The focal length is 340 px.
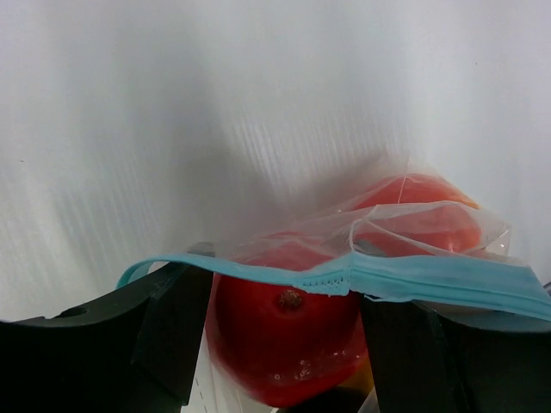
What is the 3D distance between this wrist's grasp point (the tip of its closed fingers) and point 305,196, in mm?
57

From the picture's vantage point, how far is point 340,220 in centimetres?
18.6

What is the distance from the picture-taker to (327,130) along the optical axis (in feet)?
0.66

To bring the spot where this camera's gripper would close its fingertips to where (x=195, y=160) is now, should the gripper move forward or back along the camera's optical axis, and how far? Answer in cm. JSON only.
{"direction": "forward", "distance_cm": 2.2}

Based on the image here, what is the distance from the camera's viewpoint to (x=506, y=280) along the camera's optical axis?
86 mm

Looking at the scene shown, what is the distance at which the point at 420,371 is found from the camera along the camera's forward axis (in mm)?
76

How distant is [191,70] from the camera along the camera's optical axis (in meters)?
0.17

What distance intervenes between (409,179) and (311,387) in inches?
5.02

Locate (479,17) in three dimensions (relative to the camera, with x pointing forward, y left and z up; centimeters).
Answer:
(24.2, -14.6, 13.8)

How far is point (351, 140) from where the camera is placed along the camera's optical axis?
208 millimetres

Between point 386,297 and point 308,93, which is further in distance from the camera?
point 308,93

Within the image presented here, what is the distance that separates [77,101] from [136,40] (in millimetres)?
39

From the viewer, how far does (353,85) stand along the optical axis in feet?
0.67

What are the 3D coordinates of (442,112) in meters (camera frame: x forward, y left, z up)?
(0.237, -0.116, 0.067)

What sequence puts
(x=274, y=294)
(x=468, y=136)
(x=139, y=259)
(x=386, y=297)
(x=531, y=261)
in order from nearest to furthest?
1. (x=386, y=297)
2. (x=274, y=294)
3. (x=139, y=259)
4. (x=468, y=136)
5. (x=531, y=261)

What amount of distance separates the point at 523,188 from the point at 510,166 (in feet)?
0.09

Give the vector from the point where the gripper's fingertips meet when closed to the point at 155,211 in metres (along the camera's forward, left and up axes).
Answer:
(0.017, 0.063, 0.017)

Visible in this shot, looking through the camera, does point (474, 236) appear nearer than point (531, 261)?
Yes

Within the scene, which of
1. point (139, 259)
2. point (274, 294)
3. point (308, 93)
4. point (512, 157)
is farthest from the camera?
point (512, 157)

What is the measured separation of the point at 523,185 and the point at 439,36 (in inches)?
5.92

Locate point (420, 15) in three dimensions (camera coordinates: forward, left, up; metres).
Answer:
(0.220, -0.093, 0.127)

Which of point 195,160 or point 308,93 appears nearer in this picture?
point 195,160

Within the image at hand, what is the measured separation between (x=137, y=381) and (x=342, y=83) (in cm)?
18.3

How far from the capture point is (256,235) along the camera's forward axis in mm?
189

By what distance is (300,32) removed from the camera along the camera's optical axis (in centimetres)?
18.7

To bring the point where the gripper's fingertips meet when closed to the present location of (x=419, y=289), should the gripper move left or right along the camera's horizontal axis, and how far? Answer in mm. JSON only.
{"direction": "right", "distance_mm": 36}

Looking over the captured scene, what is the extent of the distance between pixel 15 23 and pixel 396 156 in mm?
209
